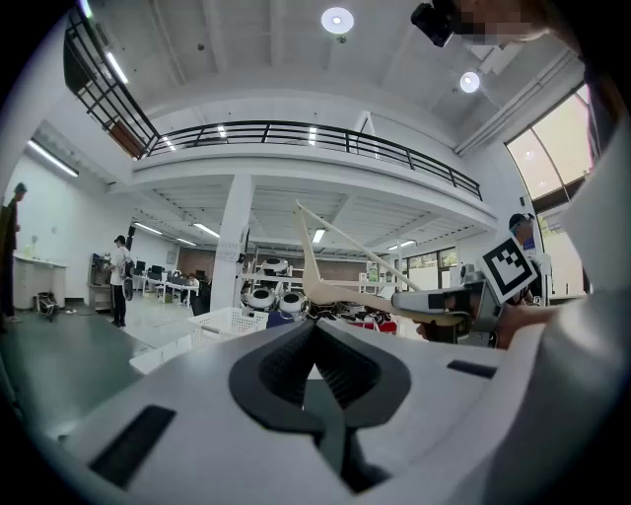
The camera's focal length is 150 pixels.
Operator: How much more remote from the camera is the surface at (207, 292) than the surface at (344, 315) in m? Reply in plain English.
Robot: By about 0.8m.
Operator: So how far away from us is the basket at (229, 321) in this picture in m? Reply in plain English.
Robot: Estimated at 0.7m.
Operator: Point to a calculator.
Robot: There isn't a calculator in this view.
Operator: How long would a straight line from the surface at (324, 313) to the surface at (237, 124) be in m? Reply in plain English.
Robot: 3.2m
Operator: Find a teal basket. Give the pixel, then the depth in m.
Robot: I don't see a teal basket.
